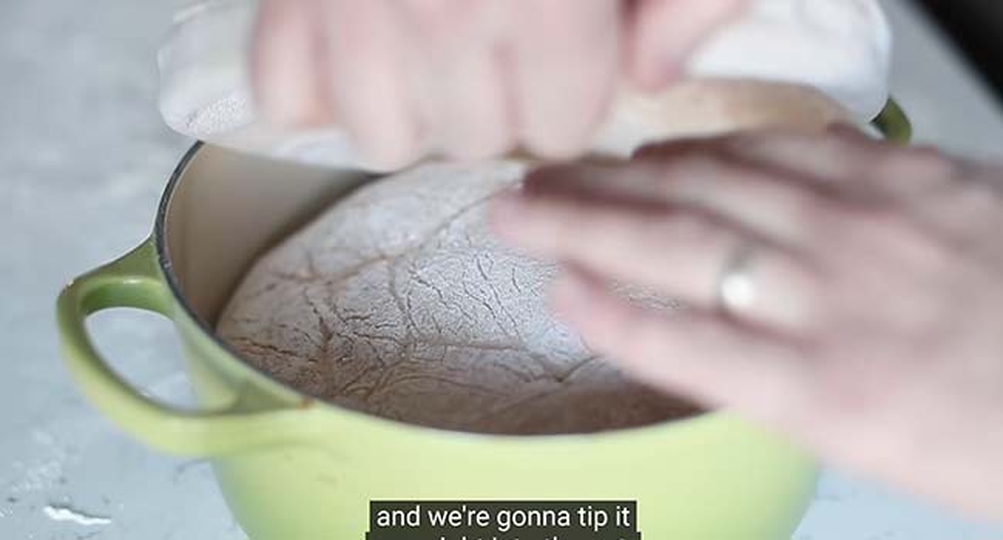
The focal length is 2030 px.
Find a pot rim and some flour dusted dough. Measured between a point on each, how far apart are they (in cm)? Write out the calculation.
Pot rim: at (338, 409), depth ≈ 63.4 cm
Flour dusted dough: at (428, 315), depth ≈ 75.9 cm
Offset across the image ≈ 3.6 cm
Depth offset = 75.9 - 63.4 = 12.5 cm
Straight-line distance = √(offset across the image² + depth offset²) = √(3.6² + 12.5²) = 13.0 cm
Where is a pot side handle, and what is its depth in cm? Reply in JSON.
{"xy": [131, 401], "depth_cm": 65.5}
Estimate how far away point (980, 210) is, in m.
0.623
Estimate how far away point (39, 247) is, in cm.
94.7
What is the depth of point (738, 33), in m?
0.685
